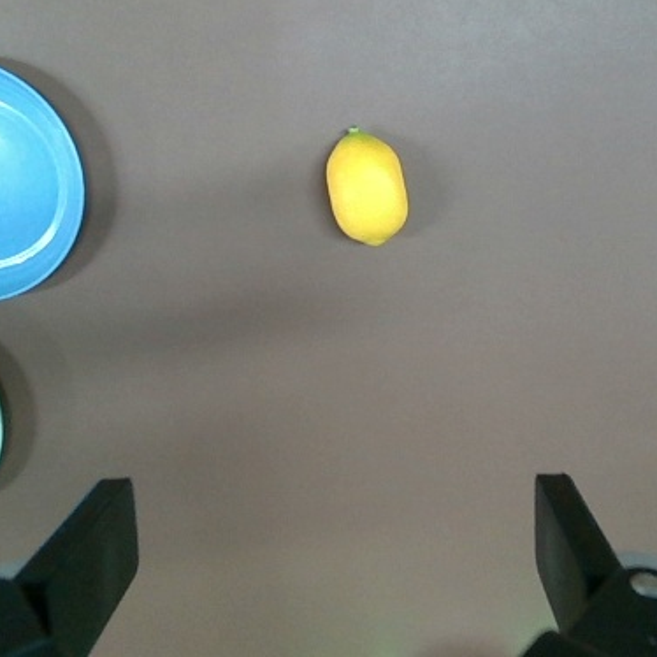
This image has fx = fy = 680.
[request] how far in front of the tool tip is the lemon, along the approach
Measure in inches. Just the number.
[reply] 13.7
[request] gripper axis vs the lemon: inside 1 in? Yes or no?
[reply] No
